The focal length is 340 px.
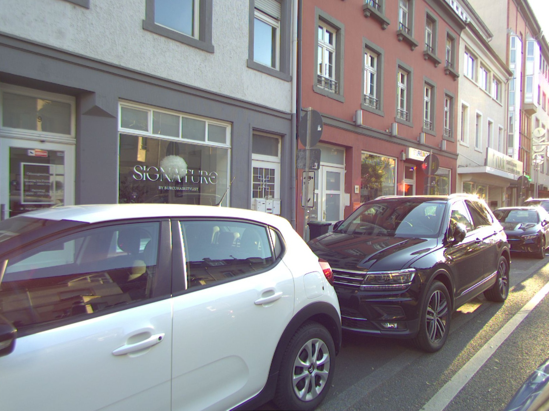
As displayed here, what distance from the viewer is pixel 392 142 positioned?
1222 cm

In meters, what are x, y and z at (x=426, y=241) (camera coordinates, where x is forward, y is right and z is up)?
(3.85, 1.71, -0.40)

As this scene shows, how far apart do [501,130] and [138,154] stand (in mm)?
22455

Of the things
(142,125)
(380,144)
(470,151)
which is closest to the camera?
(142,125)

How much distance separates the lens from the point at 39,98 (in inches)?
215

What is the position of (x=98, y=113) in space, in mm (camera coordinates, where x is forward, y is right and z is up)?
(5520, -2861, 1442)

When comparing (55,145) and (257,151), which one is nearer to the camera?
(55,145)

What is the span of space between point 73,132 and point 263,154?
3.98 m

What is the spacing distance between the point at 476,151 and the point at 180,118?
17.8 metres

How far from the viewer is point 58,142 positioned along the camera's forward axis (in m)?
5.55

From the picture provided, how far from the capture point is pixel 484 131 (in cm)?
1978

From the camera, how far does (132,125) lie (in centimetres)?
596

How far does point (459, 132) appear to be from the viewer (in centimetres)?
1686

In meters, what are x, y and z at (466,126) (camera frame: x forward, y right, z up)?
(18.16, 10.20, 4.03)

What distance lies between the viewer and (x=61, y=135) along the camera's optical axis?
5.56 m

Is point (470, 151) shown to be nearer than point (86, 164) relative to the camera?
No

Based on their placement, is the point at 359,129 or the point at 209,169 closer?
the point at 209,169

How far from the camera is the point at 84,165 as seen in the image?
5.48 meters

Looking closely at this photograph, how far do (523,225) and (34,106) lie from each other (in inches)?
476

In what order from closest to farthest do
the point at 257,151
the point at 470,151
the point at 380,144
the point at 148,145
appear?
the point at 257,151, the point at 148,145, the point at 380,144, the point at 470,151

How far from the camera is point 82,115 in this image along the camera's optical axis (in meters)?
5.43

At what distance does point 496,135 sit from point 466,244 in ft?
70.3

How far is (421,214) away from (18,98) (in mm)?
7012
